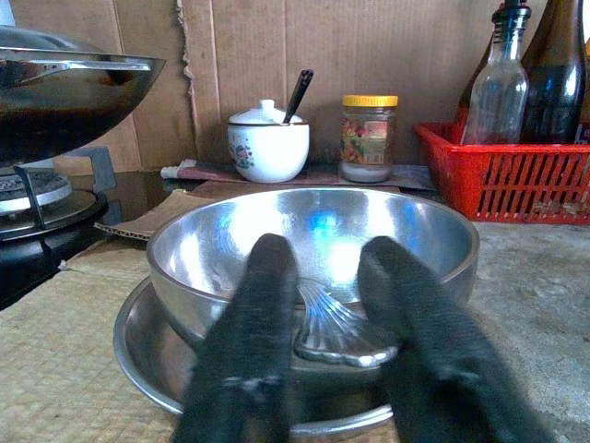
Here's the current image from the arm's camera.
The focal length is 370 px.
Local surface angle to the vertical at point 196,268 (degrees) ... 39
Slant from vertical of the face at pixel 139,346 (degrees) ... 40
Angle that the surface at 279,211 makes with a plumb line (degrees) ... 29
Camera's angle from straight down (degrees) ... 69
